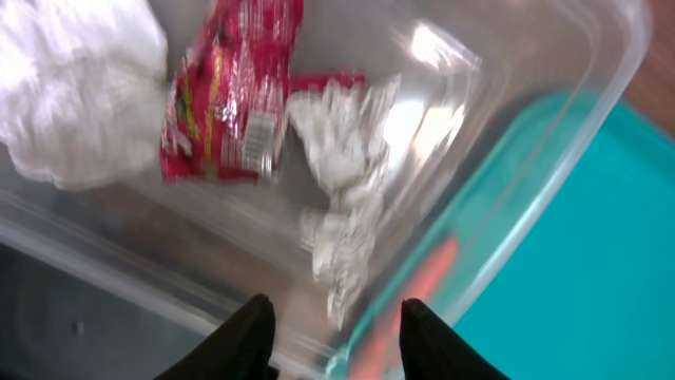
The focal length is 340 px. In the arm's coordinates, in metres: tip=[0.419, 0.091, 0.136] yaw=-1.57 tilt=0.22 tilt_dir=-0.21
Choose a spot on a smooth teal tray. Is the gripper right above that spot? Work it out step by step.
Smooth teal tray: pixel (571, 317)
Where the gripper would land: (328, 194)
Error right in the image: about 0.186 m
Error up in the image: about -0.098 m
Image right, in the arm's axes = (cos(yaw), sin(yaw)) = (cos(-1.57), sin(-1.57)) = (0.001, -1.000)
Image up, in the arm's axes = (-sin(yaw), cos(yaw)) = (1.000, 0.001)
Move = error right * image right + error up * image up = 0.186 * (0.001, -1.000) + (-0.098) * (1.000, 0.001) = (-0.098, -0.186) m
New position = tip + move = (0.419, 0.091) + (-0.098, -0.186) = (0.321, -0.095) m
Distance to move = sqrt((-0.098)^2 + (-0.186)^2) = 0.210 m
Lined up (within 0.02 m)? 0.210 >= 0.02, so no
